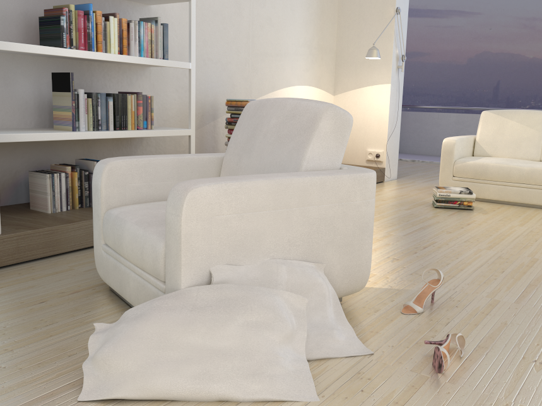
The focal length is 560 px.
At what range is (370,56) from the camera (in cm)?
547

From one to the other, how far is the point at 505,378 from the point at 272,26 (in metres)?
4.37

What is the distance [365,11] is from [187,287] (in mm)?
5142

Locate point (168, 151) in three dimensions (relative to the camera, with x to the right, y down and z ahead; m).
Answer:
(-0.82, -0.41, 4.51)

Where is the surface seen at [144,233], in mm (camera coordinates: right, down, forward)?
(-457, 110, 2034)

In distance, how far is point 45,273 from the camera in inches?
106

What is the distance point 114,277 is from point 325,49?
458 cm

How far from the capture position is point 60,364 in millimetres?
1785

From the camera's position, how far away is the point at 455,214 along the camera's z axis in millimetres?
4461

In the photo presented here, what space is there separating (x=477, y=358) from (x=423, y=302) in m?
0.49

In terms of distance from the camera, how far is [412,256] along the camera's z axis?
3171 millimetres

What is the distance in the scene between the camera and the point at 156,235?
6.48 feet

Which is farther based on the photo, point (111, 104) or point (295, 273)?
point (111, 104)

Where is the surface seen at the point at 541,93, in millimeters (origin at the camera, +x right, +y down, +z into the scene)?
(6258, -2531, 12727)

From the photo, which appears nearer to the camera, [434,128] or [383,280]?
[383,280]

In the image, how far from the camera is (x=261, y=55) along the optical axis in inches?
210

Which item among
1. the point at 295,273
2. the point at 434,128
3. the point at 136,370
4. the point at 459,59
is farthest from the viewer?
the point at 459,59

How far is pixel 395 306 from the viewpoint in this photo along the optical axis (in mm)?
2366

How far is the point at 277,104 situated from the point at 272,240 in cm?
73

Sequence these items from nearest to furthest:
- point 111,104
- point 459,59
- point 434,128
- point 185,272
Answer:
1. point 185,272
2. point 111,104
3. point 434,128
4. point 459,59

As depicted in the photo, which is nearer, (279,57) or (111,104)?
(111,104)

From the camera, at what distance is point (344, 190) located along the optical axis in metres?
2.13

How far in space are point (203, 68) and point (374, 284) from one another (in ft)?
9.10
